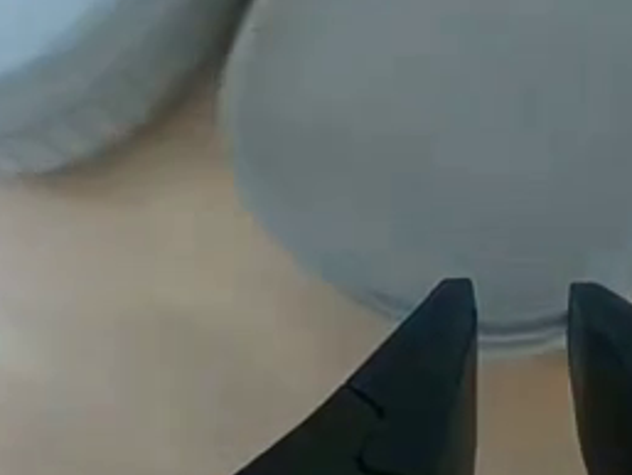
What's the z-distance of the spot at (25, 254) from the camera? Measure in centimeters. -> The depth is 15.3 centimeters.
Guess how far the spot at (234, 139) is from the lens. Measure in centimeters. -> Around 12.1 centimeters.
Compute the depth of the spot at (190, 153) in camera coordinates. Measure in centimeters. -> It's roughly 15.0 centimeters from the lens.
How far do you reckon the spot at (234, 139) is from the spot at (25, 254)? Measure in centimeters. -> ~5.3 centimeters
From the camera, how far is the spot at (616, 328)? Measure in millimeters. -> Close to 87 millimeters.
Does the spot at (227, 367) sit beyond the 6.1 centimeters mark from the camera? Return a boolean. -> true
